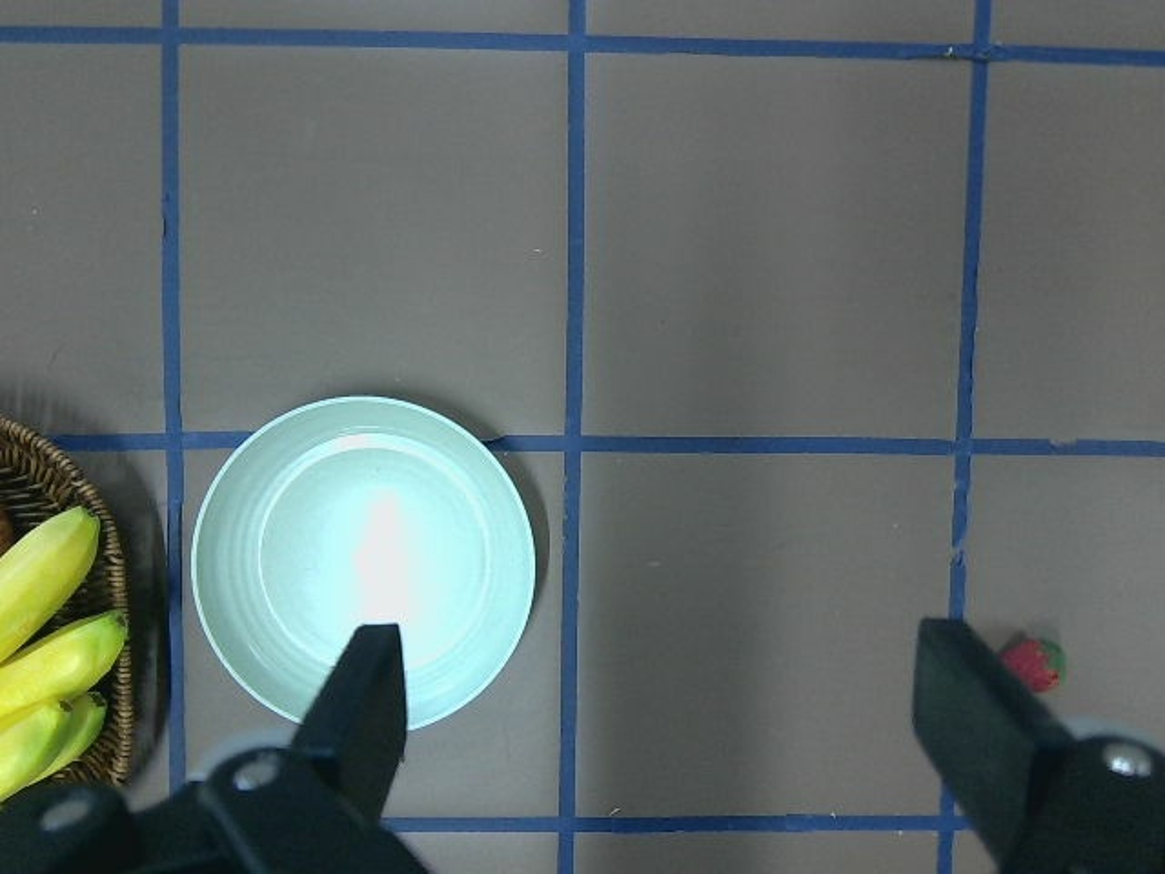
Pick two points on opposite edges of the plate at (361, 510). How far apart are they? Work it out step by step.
Physical size ≈ 19.7 cm
Edges: (192, 549), (533, 571)
Apparent size = √((533 − 192)² + (571 − 549)²) = 342 px
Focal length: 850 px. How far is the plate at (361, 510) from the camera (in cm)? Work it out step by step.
Distance from the camera = focal length × physical size / apparent size = 850 × 19.7 / 342 = 49.0 cm
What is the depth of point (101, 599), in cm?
48.4
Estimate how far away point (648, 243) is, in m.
0.51
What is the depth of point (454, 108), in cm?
50.2
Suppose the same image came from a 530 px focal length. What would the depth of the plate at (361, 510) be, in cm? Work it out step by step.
Distance from the camera = focal length × physical size / apparent size = 530 × 19.7 / 342 = 30.5 cm
